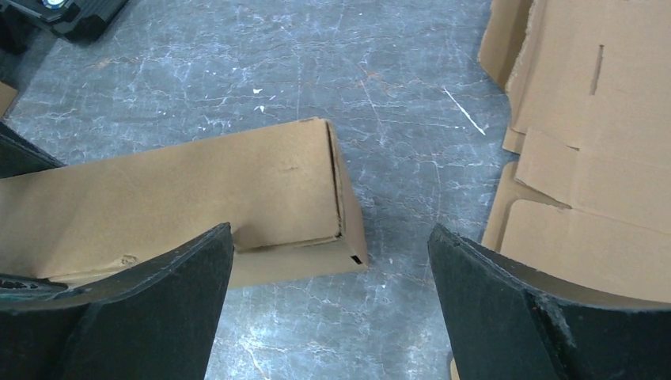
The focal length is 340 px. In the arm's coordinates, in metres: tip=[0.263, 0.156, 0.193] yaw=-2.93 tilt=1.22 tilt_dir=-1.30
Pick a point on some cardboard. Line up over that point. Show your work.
Cardboard: at (96, 215)
Where the gripper would land: (330, 229)
Gap right in the picture ≈ -0.117 m
Gap up in the picture ≈ 0.010 m
Picture right, in the arm's axes = (cos(yaw), sin(yaw)) = (cos(-2.93), sin(-2.93)) = (-0.978, -0.210)
Picture up, in the arm's axes = (-sin(yaw), cos(yaw)) = (0.210, -0.978)
Move = gap right × picture right + gap up × picture up = -0.117 × (-0.978, -0.210) + 0.010 × (0.210, -0.978) = (0.117, 0.015) m
Goal = tip + move = (0.263, 0.156) + (0.117, 0.015) = (0.380, 0.171) m
Length of the move = √(0.117² + 0.015²) = 0.118 m
Lined up before the move (within 0.02 m)? 0.118 ≥ 0.02, so no
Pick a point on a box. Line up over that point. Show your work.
Box: at (581, 207)
Where the gripper would land: (330, 229)
Gap right in the picture ≈ 0.196 m
Gap up in the picture ≈ 0.050 m
Picture right, in the arm's axes = (cos(yaw), sin(yaw)) = (cos(-2.93), sin(-2.93)) = (-0.978, -0.210)
Picture up, in the arm's axes = (-sin(yaw), cos(yaw)) = (0.210, -0.978)
Move = gap right × picture right + gap up × picture up = 0.196 × (-0.978, -0.210) + 0.050 × (0.210, -0.978) = (-0.181, -0.090) m
Goal = tip + move = (0.263, 0.156) + (-0.181, -0.090) = (0.082, 0.066) m
Length of the move = √((-0.181)² + (-0.090)²) = 0.202 m
Lined up before the move (within 0.02 m)? 0.202 ≥ 0.02, so no
